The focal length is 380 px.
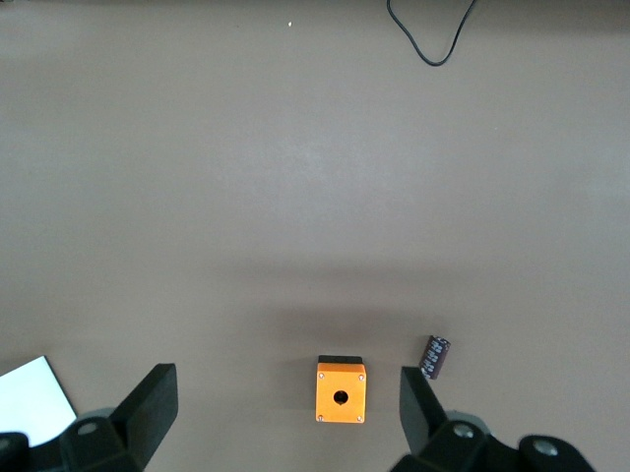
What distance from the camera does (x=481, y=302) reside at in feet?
1.98

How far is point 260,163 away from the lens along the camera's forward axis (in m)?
0.59

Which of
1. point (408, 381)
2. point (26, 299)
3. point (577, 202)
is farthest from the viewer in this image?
point (26, 299)

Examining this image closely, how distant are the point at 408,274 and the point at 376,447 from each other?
297mm

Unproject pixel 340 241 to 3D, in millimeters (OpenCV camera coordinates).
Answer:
(35, 6, 600)

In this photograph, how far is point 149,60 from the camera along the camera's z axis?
1.913 feet

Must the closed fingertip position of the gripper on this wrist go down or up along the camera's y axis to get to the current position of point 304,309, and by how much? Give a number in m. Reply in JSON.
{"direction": "down", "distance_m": 0.055}

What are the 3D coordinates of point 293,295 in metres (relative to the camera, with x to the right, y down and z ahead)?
(-0.038, 0.093, 0.610)

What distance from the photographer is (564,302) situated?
59.9 cm

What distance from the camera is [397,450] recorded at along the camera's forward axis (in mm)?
630

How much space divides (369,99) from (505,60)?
21.2cm

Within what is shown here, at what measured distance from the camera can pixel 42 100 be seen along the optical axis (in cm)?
59.4

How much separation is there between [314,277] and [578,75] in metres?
0.50

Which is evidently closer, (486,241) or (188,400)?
(486,241)

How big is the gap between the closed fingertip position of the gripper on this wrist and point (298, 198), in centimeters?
44.9

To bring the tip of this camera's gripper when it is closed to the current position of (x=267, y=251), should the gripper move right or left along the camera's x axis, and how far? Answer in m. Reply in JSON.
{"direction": "left", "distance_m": 0.069}

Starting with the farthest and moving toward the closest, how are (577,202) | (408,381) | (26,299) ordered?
(26,299), (577,202), (408,381)

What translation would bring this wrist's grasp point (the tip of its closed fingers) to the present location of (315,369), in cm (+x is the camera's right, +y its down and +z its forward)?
(0.7, 15.5, 45.7)

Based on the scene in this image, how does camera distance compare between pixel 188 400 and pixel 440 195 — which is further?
pixel 188 400

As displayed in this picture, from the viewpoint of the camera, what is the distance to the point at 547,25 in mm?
562

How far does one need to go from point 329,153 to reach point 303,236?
0.13 meters

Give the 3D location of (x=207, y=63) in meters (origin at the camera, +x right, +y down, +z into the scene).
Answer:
(-0.169, -0.268, 0.581)

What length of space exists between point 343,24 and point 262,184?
271 mm

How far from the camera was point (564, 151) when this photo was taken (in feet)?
1.90

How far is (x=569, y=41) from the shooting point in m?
0.56

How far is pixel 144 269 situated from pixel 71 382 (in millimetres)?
235
